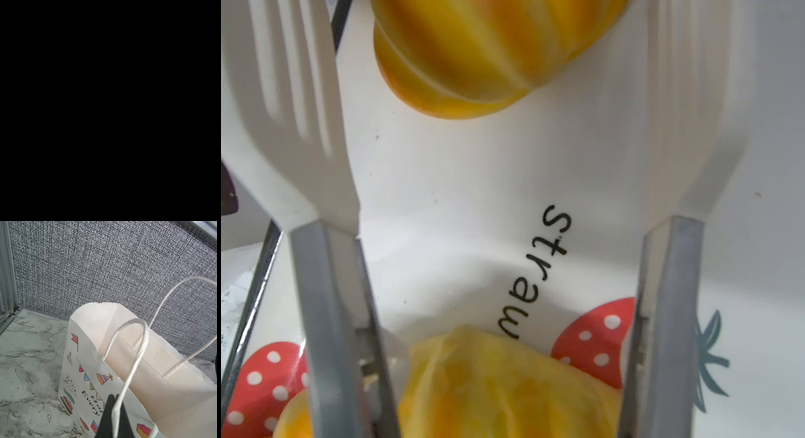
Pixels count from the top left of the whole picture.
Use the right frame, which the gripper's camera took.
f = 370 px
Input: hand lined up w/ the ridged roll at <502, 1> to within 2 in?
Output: nope
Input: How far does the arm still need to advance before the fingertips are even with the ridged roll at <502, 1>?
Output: roughly 4.9 cm
